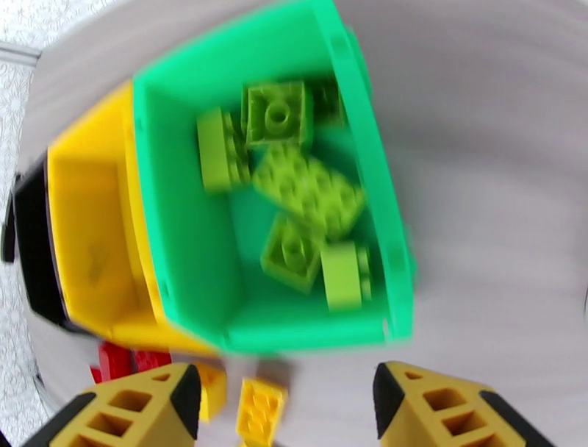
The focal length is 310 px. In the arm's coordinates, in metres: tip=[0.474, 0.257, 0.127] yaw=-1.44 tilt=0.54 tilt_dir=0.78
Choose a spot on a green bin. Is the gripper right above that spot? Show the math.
Green bin: at (184, 243)
Going straight down, the gripper lands at: (341, 317)
Offset right in the picture ≈ -0.082 m
Offset up in the picture ≈ 0.037 m
Picture right, in the arm's axes = (cos(yaw), sin(yaw)) = (cos(-1.44), sin(-1.44)) = (0.130, -0.991)
Picture up, in the arm's axes = (-sin(yaw), cos(yaw)) = (0.991, 0.130)
Move = offset right · picture right + offset up · picture up = -0.082 · (0.130, -0.991) + 0.037 · (0.991, 0.130) = (0.026, 0.086) m
New position = tip + move = (0.474, 0.257) + (0.026, 0.086) = (0.500, 0.343) m
Distance to move = √(0.026² + 0.086²) = 0.090 m
Lined up (within 0.02 m)? 0.090 ≥ 0.02, so no
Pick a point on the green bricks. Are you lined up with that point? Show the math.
Green bricks: at (305, 195)
Going straight down, the gripper lands at: (341, 317)
Offset right in the picture ≈ -0.025 m
Offset up in the picture ≈ 0.062 m
Picture right, in the arm's axes = (cos(yaw), sin(yaw)) = (cos(-1.44), sin(-1.44)) = (0.130, -0.991)
Picture up, in the arm's axes = (-sin(yaw), cos(yaw)) = (0.991, 0.130)
Move = offset right · picture right + offset up · picture up = -0.025 · (0.130, -0.991) + 0.062 · (0.991, 0.130) = (0.058, 0.033) m
New position = tip + move = (0.474, 0.257) + (0.058, 0.033) = (0.532, 0.290) m
Distance to move = √(0.058² + 0.033²) = 0.067 m
Lined up (within 0.02 m)? 0.067 ≥ 0.02, so no
